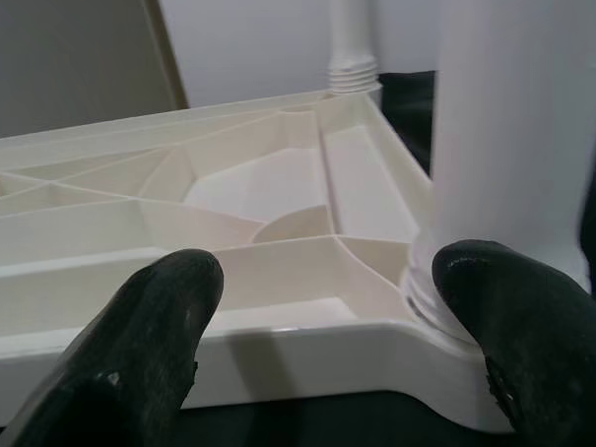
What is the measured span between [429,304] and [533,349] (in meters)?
0.050

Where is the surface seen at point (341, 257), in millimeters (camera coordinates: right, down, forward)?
(17, 13, 158)

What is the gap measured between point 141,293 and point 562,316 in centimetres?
7.2

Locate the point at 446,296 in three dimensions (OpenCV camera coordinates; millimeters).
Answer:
(35, 17, 94)

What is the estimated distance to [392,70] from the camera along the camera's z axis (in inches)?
17.85

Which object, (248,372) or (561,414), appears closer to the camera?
(561,414)

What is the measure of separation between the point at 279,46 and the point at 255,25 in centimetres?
3.7

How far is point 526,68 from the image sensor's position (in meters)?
0.083

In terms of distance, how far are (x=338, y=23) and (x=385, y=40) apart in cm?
5.6

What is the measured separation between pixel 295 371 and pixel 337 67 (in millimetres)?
400

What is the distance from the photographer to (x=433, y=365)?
121 mm

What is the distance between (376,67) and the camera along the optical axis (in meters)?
0.455

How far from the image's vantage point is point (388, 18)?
0.432 metres

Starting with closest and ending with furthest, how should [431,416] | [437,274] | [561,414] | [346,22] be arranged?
[561,414] < [437,274] < [431,416] < [346,22]

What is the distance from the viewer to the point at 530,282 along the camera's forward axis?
2.84 inches

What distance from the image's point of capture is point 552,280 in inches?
2.80

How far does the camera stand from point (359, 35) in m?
0.443

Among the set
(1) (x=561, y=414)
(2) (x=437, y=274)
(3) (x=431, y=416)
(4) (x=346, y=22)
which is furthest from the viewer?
(4) (x=346, y=22)

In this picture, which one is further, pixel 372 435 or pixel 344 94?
pixel 344 94

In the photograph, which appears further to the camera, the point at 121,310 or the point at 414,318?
the point at 414,318

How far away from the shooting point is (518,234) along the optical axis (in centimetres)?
9.8

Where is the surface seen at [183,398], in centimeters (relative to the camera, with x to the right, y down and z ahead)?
(-2.2, 3.4, 7.7)

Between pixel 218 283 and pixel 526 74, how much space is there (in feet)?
0.276
